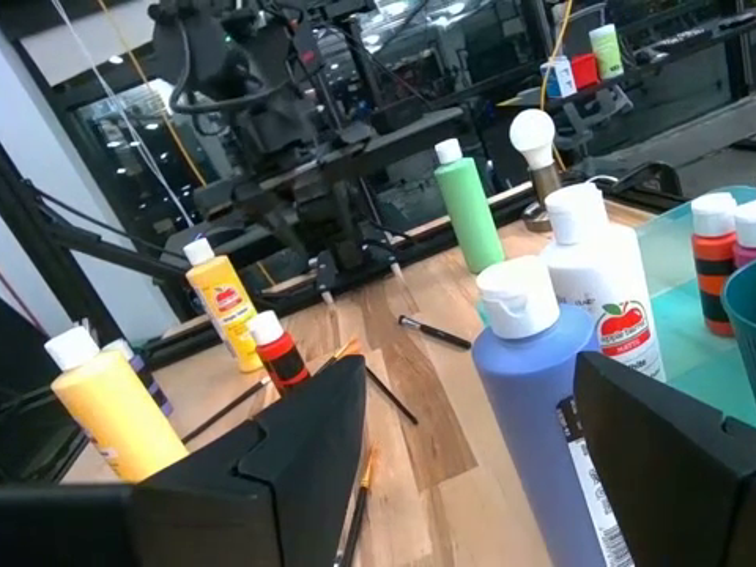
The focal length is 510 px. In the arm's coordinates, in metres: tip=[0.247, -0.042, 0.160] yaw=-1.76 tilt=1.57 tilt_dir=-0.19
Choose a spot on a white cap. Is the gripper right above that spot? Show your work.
White cap: pixel (512, 282)
Going straight down, the gripper lands: below the image
Offset right in the image ≈ 0.015 m
Offset up in the image ≈ 0.082 m
Image right, in the arm's axes = (cos(yaw), sin(yaw)) = (cos(-1.76), sin(-1.76)) = (-0.188, -0.982)
Image up, in the arm's axes = (-sin(yaw), cos(yaw)) = (0.982, -0.188)
Move = offset right · image right + offset up · image up = 0.015 · (-0.188, -0.982) + 0.082 · (0.982, -0.188) = (0.078, -0.030) m
Target = tip + move = (0.247, -0.042) + (0.078, -0.030) = (0.325, -0.072) m
Length of the move = √(0.078² + (-0.030)²) = 0.084 m
Lined up (within 0.02 m)? 0.084 ≥ 0.02, so no
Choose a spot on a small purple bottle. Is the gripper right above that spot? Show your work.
Small purple bottle: pixel (541, 331)
Going straight down, the gripper lands: below the image
Offset right in the image ≈ 0.018 m
Offset up in the image ≈ 0.079 m
Image right, in the arm's axes = (cos(yaw), sin(yaw)) = (cos(-1.76), sin(-1.76)) = (-0.188, -0.982)
Image up, in the arm's axes = (-sin(yaw), cos(yaw)) = (0.982, -0.188)
Move = offset right · image right + offset up · image up = 0.018 · (-0.188, -0.982) + 0.079 · (0.982, -0.188) = (0.074, -0.033) m
Target = tip + move = (0.247, -0.042) + (0.074, -0.033) = (0.321, -0.075) m
Length of the move = √(0.074² + (-0.033)²) = 0.081 m
Lined up (within 0.02 m)? 0.081 ≥ 0.02, so no
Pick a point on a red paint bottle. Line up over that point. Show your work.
Red paint bottle: pixel (274, 344)
Going straight down, the gripper lands: below the image
Offset right in the image ≈ -0.199 m
Offset up in the image ≈ 0.318 m
Image right, in the arm's axes = (cos(yaw), sin(yaw)) = (cos(-1.76), sin(-1.76)) = (-0.188, -0.982)
Image up, in the arm's axes = (-sin(yaw), cos(yaw)) = (0.982, -0.188)
Move = offset right · image right + offset up · image up = -0.199 · (-0.188, -0.982) + 0.318 · (0.982, -0.188) = (0.350, 0.136) m
Target = tip + move = (0.247, -0.042) + (0.350, 0.136) = (0.597, 0.094) m
Length of the move = √(0.350² + 0.136²) = 0.375 m
Lined up before the move (within 0.02 m)? 0.375 ≥ 0.02, so no
